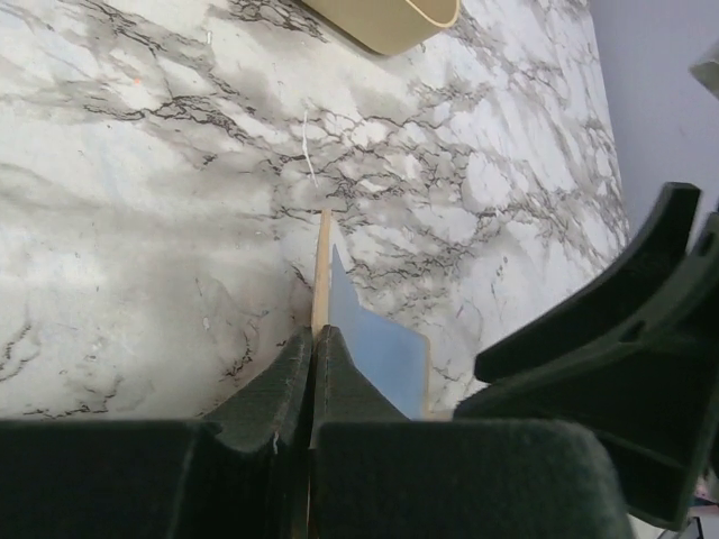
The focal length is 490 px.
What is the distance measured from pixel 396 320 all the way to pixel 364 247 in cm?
4.4

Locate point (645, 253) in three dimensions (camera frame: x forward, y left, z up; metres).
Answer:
(0.200, -0.116, 0.007)

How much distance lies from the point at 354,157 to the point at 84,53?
0.14 meters

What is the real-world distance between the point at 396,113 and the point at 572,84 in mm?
388

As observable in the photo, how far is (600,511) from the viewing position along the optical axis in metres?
0.03

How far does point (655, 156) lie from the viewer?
67.5 cm

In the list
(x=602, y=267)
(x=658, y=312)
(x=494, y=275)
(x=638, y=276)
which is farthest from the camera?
(x=602, y=267)

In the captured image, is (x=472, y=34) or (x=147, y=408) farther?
(x=472, y=34)

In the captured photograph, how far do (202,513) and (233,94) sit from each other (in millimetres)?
205

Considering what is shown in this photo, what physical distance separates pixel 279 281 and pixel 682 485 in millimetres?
161

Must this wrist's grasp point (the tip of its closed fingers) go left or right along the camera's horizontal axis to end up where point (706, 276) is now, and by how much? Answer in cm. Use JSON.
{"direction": "right", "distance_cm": 11.0}

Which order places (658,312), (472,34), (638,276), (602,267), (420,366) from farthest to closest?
(602,267)
(472,34)
(420,366)
(638,276)
(658,312)

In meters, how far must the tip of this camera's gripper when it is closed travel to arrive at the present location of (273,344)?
0.06

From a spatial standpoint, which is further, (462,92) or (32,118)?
(462,92)

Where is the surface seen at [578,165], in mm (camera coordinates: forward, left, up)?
(547, -242, 115)

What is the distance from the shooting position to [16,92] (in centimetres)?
14.9

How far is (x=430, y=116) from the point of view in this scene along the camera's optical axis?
1.095ft

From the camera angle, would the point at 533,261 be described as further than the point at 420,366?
Yes

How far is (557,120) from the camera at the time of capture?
528 mm

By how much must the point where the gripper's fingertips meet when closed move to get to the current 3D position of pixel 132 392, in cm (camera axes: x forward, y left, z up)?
(1.0, 6.3, -2.1)

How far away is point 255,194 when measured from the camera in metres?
0.21

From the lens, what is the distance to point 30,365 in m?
0.14

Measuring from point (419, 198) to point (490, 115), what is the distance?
0.479 ft

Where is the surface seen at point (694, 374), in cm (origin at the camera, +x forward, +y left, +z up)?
(15.0, -10.2, -3.2)

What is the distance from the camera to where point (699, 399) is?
14.8 cm

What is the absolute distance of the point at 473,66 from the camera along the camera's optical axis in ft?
1.31

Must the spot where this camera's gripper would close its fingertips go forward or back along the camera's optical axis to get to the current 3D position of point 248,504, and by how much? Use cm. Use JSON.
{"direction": "back", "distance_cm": 9.8}
